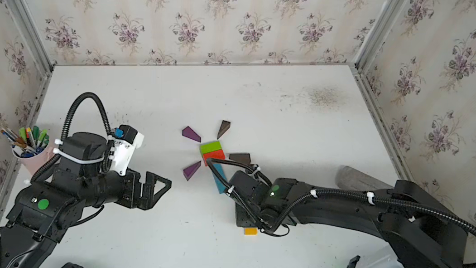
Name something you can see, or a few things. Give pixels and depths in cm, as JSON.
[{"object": "green rectangular block", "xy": [210, 147], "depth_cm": 99.9}, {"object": "red rectangular block", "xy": [206, 148], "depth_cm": 100.5}, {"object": "colourful pens bundle", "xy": [27, 142], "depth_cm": 90.2}]
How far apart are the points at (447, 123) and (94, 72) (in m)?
1.120
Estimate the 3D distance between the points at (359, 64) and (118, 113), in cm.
90.5
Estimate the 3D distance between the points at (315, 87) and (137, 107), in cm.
62.3
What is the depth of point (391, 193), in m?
0.483
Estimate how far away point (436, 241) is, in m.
0.442
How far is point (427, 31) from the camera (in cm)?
94.8
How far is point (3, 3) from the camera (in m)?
0.992
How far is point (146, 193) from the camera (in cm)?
59.8
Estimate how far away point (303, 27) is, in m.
1.158
